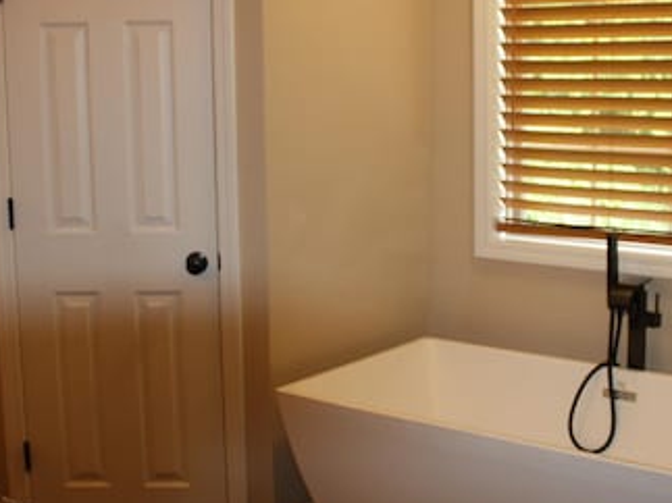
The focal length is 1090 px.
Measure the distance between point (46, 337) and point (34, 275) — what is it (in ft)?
0.69

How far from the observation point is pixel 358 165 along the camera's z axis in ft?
12.6

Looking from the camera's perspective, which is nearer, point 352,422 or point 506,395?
point 352,422

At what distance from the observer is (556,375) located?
3.66 metres

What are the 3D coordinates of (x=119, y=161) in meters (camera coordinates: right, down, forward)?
(-0.69, -0.29, 3.56)

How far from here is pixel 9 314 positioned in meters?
3.67

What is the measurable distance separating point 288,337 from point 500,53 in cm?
129

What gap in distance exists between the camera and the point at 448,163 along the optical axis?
4.12 metres

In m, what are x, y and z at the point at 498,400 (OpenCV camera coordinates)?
(0.57, 0.52, 3.78)

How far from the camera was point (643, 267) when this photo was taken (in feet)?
11.8

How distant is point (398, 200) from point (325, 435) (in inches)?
42.8

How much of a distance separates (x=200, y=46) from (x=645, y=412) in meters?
1.84

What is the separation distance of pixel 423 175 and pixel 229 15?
106 centimetres

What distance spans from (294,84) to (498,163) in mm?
872

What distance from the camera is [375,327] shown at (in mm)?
3994

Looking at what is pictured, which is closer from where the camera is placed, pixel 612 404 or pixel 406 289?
pixel 612 404

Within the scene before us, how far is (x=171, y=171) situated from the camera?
3551 mm

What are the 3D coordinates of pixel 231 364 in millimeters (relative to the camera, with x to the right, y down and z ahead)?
(-340, 373, 3613)

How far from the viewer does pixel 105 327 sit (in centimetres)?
364

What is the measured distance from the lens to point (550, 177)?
3.85 metres
